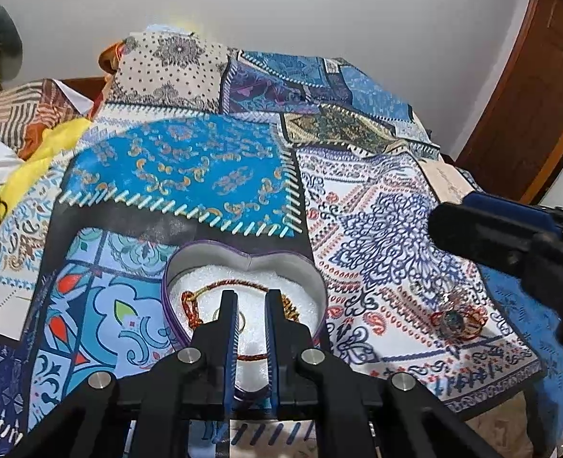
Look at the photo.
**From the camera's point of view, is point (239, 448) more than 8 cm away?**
Yes.

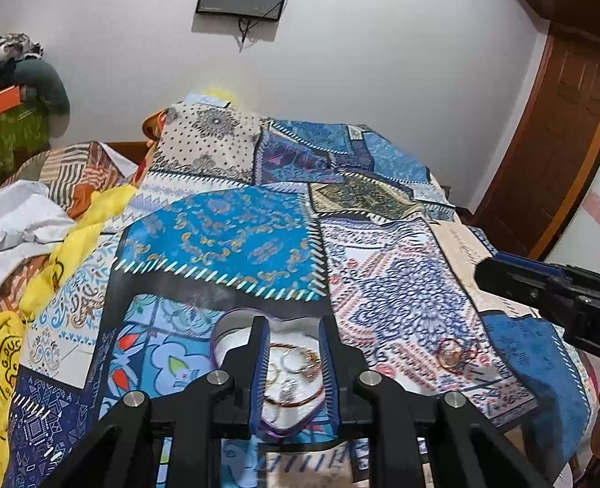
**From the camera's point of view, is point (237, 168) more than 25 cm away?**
Yes.

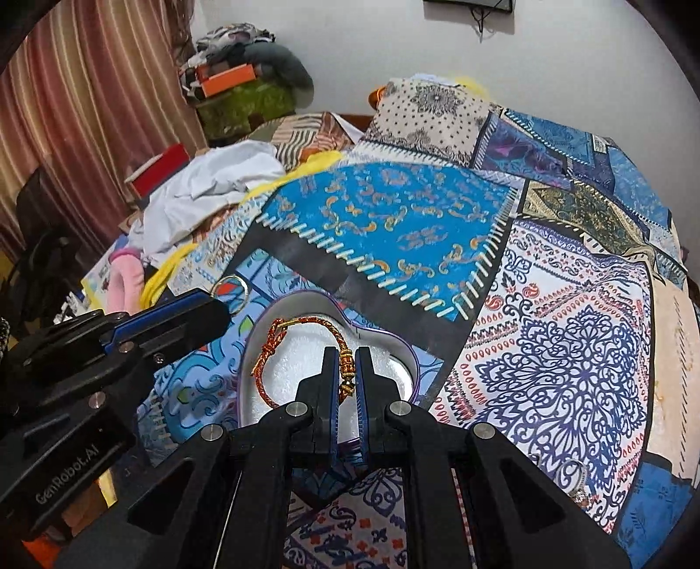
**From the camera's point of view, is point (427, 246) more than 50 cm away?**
No.

